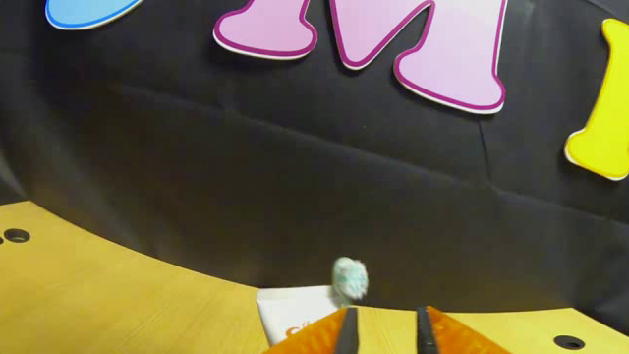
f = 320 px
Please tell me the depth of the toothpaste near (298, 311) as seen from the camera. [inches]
5.4 in
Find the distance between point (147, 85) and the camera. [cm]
35.0 cm
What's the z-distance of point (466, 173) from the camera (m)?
0.355 m
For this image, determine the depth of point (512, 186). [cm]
34.5 cm
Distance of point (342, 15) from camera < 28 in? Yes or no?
yes
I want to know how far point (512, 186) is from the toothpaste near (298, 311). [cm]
33.9 cm
